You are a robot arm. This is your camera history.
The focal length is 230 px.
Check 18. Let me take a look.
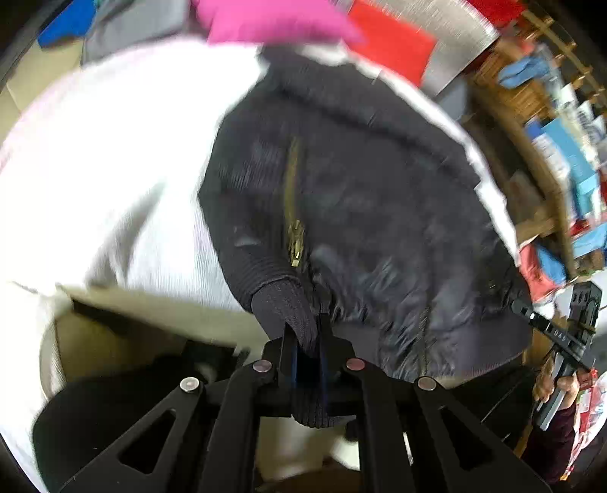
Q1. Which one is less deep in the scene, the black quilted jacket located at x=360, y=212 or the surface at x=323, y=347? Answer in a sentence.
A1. Comparing how far the black quilted jacket located at x=360, y=212 and the surface at x=323, y=347 are from the camera, the nearer is the surface at x=323, y=347.

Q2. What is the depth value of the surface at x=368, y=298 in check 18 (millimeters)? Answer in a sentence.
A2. The depth of the surface at x=368, y=298 in check 18 is 193 millimetres.

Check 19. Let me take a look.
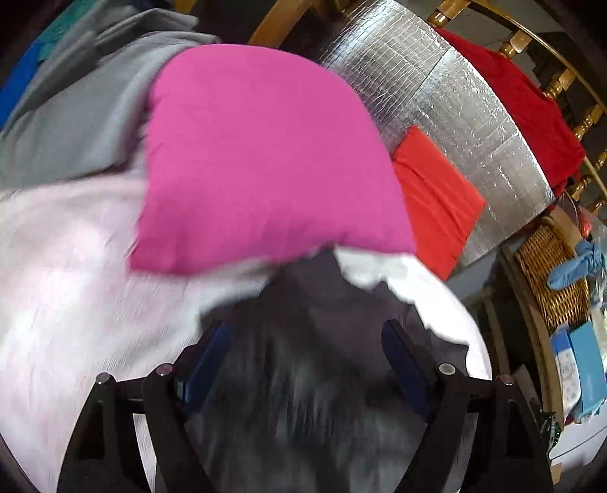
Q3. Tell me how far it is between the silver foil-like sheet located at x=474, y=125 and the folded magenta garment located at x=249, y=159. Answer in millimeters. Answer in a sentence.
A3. The direct distance between the silver foil-like sheet located at x=474, y=125 and the folded magenta garment located at x=249, y=159 works out to 818 millimetres.

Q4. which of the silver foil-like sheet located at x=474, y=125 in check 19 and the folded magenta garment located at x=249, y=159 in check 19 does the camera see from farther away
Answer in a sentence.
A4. Between the silver foil-like sheet located at x=474, y=125 in check 19 and the folded magenta garment located at x=249, y=159 in check 19, the more distant from the lens is the silver foil-like sheet.

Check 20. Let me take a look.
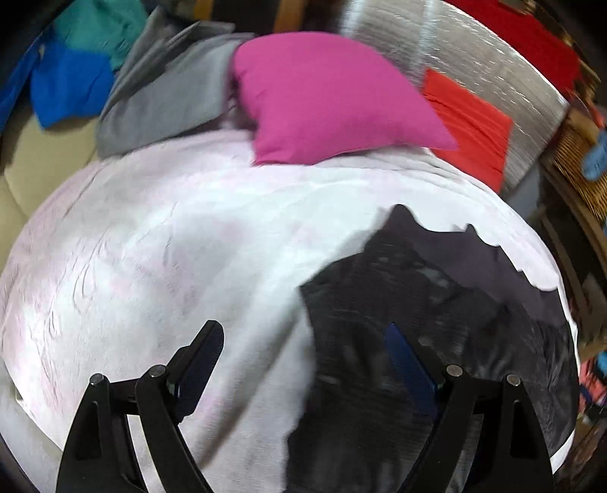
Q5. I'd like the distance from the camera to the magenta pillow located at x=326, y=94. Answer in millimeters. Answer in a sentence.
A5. The distance between the lens and the magenta pillow located at x=326, y=94 is 294 millimetres.

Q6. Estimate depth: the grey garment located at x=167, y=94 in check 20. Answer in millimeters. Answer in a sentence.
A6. The camera is separated from the grey garment located at x=167, y=94 in check 20 by 295 millimetres.

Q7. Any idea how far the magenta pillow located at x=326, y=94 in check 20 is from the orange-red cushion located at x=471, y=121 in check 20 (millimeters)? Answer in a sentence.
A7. Measured point to point, the magenta pillow located at x=326, y=94 in check 20 and the orange-red cushion located at x=471, y=121 in check 20 are 675 millimetres apart.

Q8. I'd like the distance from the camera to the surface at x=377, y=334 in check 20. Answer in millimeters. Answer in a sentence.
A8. Measured from the camera, the surface at x=377, y=334 in check 20 is 143 millimetres away.

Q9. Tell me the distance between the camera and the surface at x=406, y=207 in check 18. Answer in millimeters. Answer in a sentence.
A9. Relative to the camera, the surface at x=406, y=207 in check 18 sits at a depth of 260 millimetres.

